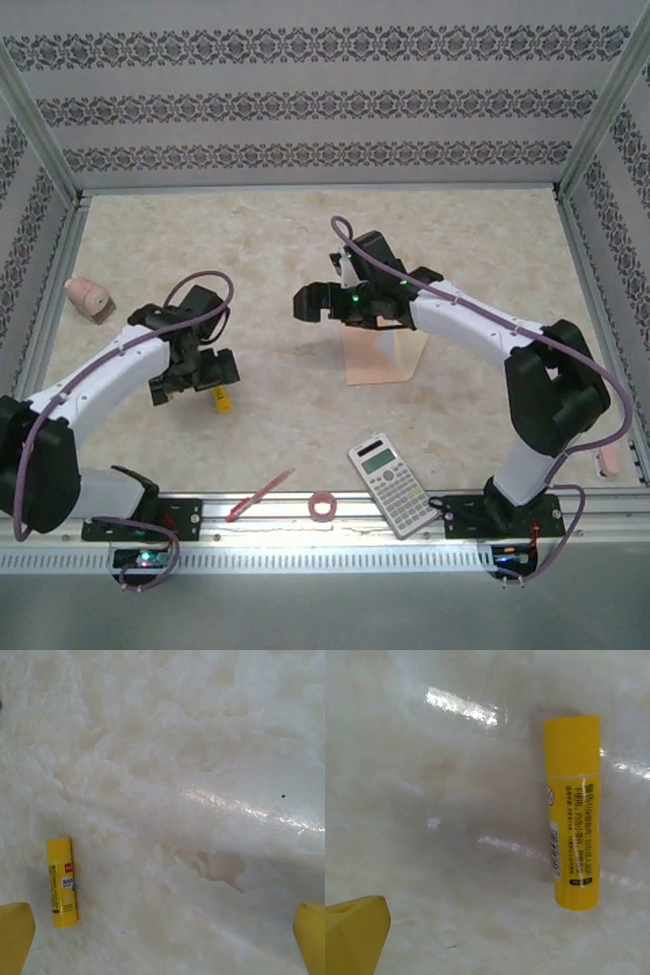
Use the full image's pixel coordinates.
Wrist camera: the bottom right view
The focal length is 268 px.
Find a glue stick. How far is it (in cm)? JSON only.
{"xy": [573, 813], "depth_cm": 12.2}
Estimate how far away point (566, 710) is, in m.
0.131
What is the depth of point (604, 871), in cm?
15.9
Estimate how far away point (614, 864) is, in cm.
15.8
